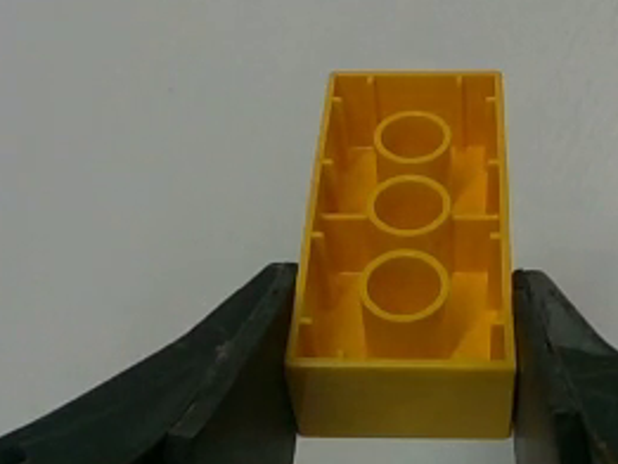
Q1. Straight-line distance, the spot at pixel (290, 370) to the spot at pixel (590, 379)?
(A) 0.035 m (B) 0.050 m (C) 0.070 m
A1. (B)

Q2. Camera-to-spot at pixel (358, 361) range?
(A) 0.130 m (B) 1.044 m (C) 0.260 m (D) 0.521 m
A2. (A)

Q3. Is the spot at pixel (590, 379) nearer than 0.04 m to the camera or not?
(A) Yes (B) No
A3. (B)

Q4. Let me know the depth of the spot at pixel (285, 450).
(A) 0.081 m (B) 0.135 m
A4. (B)

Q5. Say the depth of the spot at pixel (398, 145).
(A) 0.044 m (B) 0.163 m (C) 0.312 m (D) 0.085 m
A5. (B)

